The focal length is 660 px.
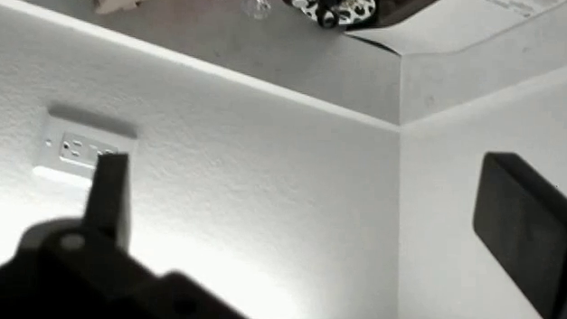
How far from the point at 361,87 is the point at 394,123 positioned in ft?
0.24

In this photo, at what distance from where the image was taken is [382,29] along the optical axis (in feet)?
3.00

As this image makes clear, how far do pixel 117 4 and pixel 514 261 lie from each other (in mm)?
637

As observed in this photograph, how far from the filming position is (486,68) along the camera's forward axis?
0.88m

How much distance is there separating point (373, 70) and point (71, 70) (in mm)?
448

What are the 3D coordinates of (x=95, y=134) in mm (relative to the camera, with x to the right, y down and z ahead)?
(-215, -28, 737)

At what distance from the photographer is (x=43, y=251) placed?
11.0 centimetres

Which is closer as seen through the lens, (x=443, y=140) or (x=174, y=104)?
(x=174, y=104)

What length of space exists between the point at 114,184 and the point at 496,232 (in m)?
0.09

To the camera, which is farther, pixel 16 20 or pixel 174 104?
pixel 174 104

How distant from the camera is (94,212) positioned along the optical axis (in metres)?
0.13

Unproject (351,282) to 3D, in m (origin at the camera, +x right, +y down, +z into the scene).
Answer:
(0.084, 0.158, 0.902)

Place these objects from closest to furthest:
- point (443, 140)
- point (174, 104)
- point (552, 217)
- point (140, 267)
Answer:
point (140, 267), point (552, 217), point (174, 104), point (443, 140)

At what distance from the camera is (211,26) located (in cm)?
84.6

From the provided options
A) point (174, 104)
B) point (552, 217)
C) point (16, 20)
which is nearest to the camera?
point (552, 217)

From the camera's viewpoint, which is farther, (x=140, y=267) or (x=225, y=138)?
(x=225, y=138)

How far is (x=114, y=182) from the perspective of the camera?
0.14 m

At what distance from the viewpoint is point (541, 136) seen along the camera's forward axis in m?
0.81

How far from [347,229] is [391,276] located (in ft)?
0.29

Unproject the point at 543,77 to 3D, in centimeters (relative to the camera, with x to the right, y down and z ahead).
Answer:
(29.2, -9.6, 80.9)

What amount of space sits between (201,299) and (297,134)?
81.5 centimetres

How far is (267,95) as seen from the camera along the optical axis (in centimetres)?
89.4

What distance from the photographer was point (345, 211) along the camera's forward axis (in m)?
0.92
